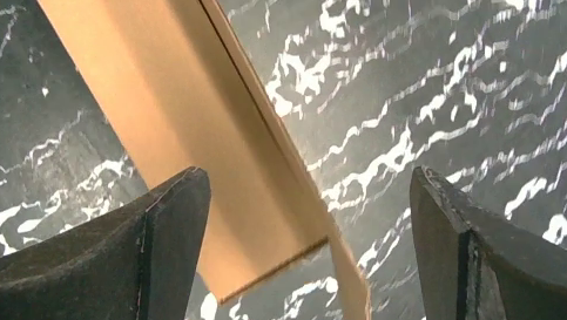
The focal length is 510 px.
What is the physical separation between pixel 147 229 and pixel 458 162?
402mm

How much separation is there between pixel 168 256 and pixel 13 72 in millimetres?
330

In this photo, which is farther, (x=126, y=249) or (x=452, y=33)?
(x=452, y=33)

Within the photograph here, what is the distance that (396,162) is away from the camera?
1.466ft

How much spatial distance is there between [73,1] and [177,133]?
0.070m

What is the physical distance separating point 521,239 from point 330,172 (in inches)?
13.83

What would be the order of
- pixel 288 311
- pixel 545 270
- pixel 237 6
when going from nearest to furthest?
1. pixel 545 270
2. pixel 237 6
3. pixel 288 311

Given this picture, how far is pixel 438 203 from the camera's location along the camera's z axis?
4.38 inches

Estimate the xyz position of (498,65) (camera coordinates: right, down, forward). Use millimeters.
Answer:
(203, -89, 457)

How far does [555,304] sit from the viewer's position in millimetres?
55

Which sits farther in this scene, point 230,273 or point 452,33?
point 452,33

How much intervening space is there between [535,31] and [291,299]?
338 mm

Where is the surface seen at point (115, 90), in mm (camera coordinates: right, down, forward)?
(-73, -31, 228)

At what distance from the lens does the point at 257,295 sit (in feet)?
1.430

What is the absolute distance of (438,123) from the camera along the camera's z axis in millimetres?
451

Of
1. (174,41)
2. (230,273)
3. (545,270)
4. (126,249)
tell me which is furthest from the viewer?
(230,273)

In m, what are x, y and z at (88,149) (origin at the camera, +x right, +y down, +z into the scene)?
(-0.146, -0.009, 0.400)

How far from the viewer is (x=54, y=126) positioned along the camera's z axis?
0.394m

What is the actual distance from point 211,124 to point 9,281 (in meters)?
0.164

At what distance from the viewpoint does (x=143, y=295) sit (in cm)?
10.2

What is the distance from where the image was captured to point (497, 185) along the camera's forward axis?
46.9cm

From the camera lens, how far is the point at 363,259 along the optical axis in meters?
0.450

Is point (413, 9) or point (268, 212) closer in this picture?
point (268, 212)
